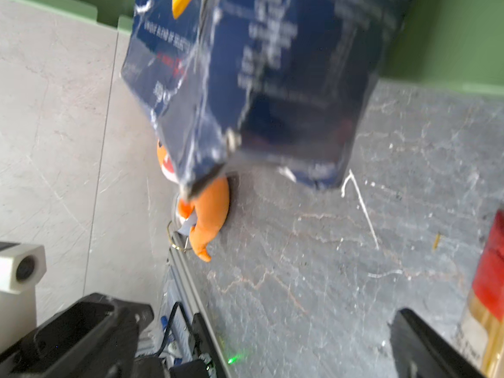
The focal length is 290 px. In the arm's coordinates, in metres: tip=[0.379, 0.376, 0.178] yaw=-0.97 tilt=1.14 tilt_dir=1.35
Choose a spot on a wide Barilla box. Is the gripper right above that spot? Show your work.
Wide Barilla box: at (272, 29)
Where the gripper would land: (474, 278)
Gap right in the image ~ 0.040 m (measured in the arm's xy plane; from this camera angle, the point appears left of the landing spot)
Gap up in the image ~ 0.067 m
Image right, in the arm's axes = (cos(yaw), sin(yaw)) = (cos(-0.97), sin(-0.97)) = (0.565, -0.825)
Image up, in the arm's axes = (-sin(yaw), cos(yaw)) = (0.825, 0.565)
Move = gap right * image right + gap up * image up = 0.040 * (0.565, -0.825) + 0.067 * (0.825, 0.565) = (0.078, 0.005) m
New position = tip + move = (0.379, 0.376) + (0.078, 0.005) = (0.457, 0.381) m
Length of the move = sqrt(0.078**2 + 0.005**2) = 0.078 m
Lined up (within 0.02 m)? 0.078 >= 0.02, so no
